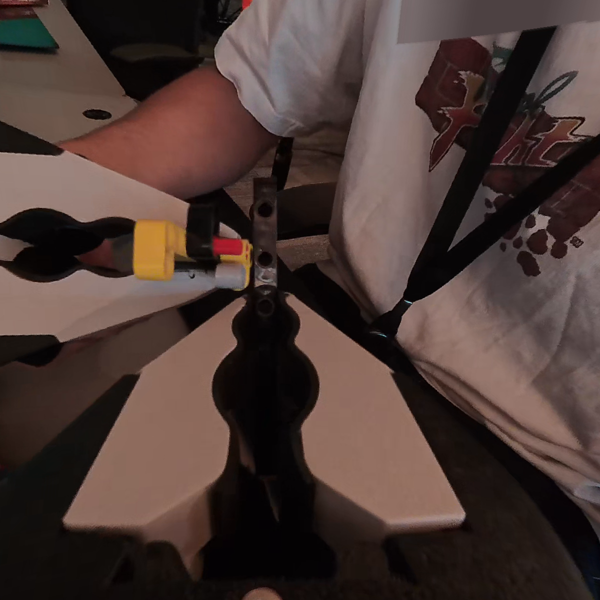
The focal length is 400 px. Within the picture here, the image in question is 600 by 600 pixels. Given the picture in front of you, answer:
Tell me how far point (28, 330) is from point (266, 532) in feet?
0.484

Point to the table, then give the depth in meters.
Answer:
[41, 83], 0.581 meters

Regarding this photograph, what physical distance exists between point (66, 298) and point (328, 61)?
0.294m

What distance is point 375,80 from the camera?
31.0 centimetres

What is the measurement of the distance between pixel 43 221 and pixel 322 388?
0.118 m

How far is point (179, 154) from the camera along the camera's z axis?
1.108 feet

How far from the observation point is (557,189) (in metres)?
0.242

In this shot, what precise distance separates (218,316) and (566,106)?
0.231m

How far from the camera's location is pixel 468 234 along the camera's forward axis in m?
0.278

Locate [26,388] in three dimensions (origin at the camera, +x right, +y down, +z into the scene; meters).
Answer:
(-0.164, 0.053, 0.225)

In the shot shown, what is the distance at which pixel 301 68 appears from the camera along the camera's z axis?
0.342 metres

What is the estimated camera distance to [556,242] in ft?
0.824

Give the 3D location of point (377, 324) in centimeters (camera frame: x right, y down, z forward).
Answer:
(6.2, 2.2, 34.0)

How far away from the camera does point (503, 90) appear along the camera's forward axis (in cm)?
24.6

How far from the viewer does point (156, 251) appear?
9.7 centimetres
